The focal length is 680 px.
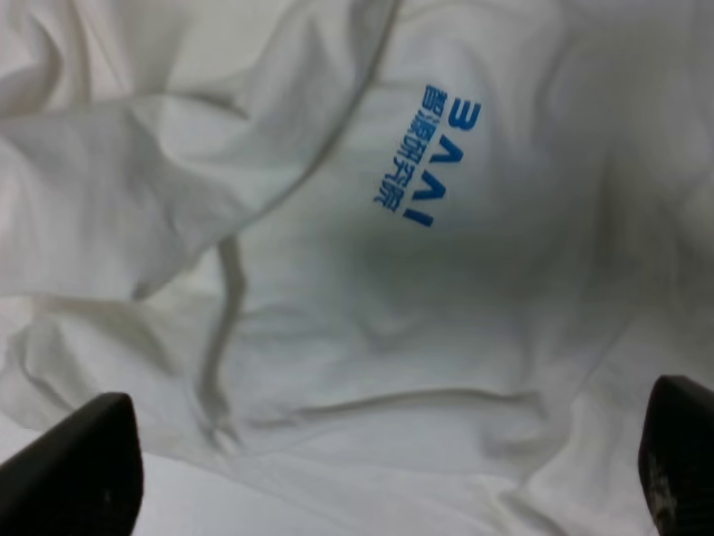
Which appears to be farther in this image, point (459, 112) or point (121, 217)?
point (459, 112)

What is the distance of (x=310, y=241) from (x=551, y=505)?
0.432 ft

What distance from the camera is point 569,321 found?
0.831 ft

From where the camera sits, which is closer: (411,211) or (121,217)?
(121,217)

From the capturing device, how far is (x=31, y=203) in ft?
0.647

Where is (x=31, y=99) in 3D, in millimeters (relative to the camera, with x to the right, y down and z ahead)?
(-107, -54, 224)

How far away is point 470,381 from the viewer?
0.804ft

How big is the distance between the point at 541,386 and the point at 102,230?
6.34 inches

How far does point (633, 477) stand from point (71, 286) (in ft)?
0.683

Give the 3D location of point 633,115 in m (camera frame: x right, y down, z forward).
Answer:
(0.103, -0.056, 0.256)

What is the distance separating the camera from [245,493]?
24.3 centimetres

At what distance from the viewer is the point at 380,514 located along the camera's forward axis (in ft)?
0.806

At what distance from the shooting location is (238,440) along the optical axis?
0.778 ft

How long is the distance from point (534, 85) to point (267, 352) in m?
0.139

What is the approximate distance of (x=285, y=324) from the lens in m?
0.243

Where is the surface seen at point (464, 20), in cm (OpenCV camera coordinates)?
(4.0, -9.0, 25.2)

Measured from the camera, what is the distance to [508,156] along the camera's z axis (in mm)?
253

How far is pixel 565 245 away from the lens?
0.833 feet

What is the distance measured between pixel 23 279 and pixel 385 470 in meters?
0.136

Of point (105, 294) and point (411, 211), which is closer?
point (105, 294)
